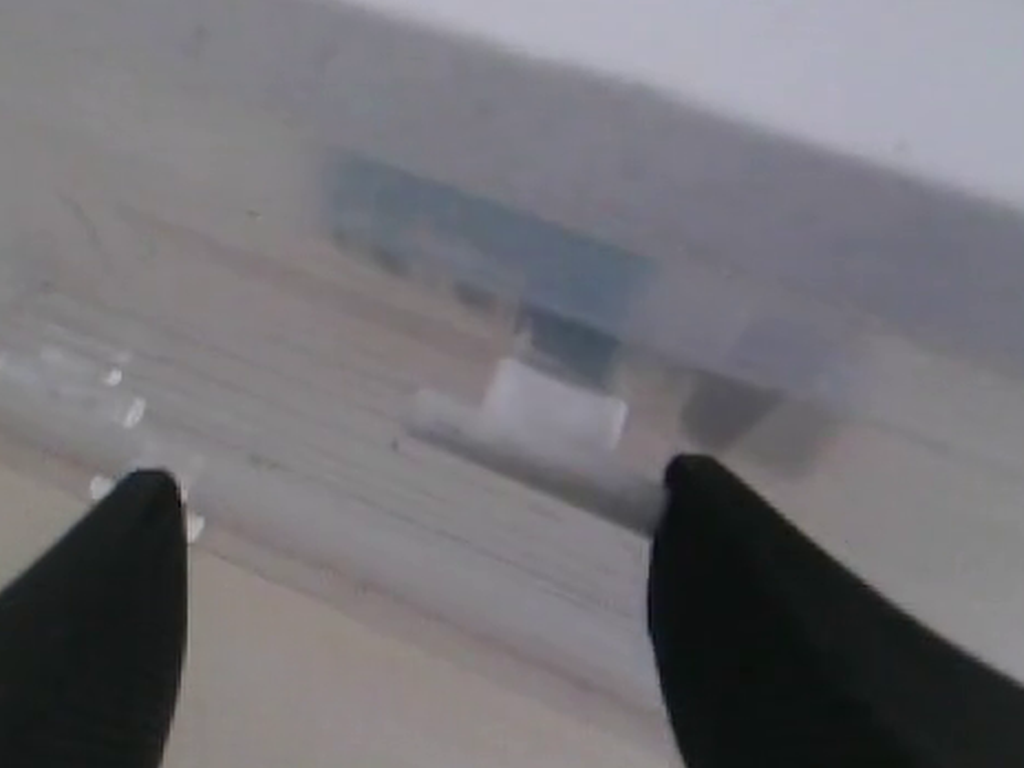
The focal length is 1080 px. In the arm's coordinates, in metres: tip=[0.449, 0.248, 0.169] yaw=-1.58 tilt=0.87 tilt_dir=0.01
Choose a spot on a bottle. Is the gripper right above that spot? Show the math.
Bottle: pixel (477, 239)
Where the gripper would land: (420, 716)
Gap right in the picture ≈ 0.007 m
Gap up in the picture ≈ 0.021 m
Picture right, in the arm's axes = (cos(yaw), sin(yaw)) = (cos(-1.58), sin(-1.58)) = (-0.009, -1.000)
Picture up, in the arm's axes = (-sin(yaw), cos(yaw)) = (1.000, -0.009)
Move = gap right · picture right + gap up · picture up = 0.007 · (-0.009, -1.000) + 0.021 · (1.000, -0.009) = (0.021, -0.007) m
New position = tip + move = (0.449, 0.248) + (0.021, -0.007) = (0.470, 0.241) m
Distance to move = √(0.021² + (-0.007)²) = 0.022 m
Lined up (within 0.02 m)? 0.022 ≥ 0.02, so no
